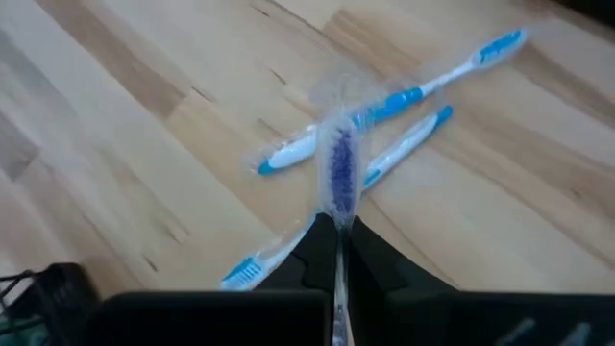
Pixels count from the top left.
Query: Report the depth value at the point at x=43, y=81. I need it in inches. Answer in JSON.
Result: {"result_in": 11.4}
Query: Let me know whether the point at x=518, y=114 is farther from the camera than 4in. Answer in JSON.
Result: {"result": true}
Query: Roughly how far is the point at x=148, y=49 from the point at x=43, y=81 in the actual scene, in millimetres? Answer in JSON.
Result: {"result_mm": 115}
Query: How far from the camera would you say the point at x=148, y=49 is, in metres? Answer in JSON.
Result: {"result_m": 0.264}
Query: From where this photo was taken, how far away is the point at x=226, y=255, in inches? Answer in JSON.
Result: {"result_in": 8.6}
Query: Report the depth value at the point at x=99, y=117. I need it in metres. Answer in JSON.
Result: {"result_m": 0.266}
